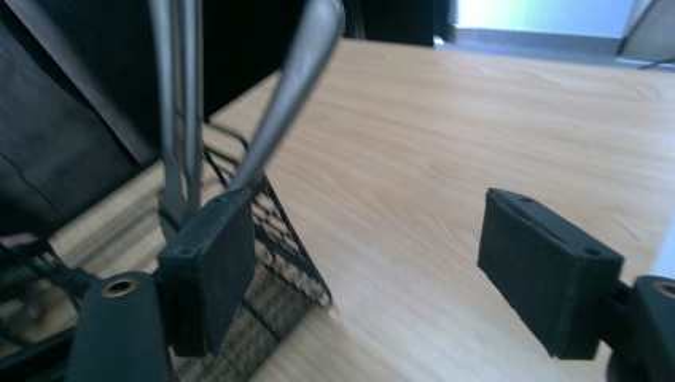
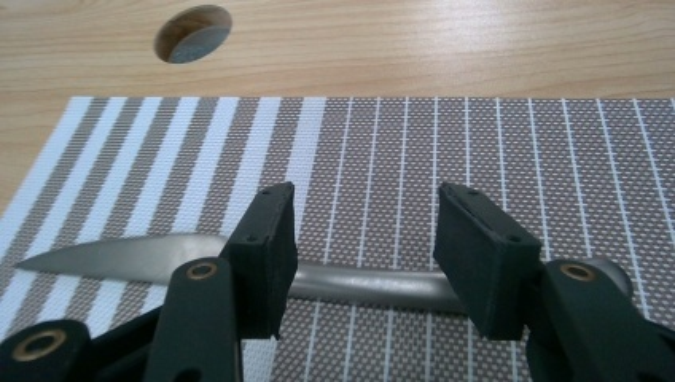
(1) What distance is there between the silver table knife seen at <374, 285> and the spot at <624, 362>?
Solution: 0.075 m
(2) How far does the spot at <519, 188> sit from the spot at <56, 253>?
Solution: 0.192 m
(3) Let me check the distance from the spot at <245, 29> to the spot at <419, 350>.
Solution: 0.187 m
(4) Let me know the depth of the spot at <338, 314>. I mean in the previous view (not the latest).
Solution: 0.240 m
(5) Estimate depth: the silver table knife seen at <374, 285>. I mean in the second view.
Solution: 0.116 m
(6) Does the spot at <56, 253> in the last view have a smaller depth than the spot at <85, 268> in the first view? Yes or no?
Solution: yes
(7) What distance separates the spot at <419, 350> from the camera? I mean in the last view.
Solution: 0.111 m
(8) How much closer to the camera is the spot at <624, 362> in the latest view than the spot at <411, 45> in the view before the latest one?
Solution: 1.364 m
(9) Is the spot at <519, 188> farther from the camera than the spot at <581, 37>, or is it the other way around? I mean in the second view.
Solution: the spot at <581, 37>
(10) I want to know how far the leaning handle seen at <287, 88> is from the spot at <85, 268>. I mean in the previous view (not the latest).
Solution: 0.329 m
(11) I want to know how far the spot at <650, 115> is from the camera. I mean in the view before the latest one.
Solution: 0.300 m
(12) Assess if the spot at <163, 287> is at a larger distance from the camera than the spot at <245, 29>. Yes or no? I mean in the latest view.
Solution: no
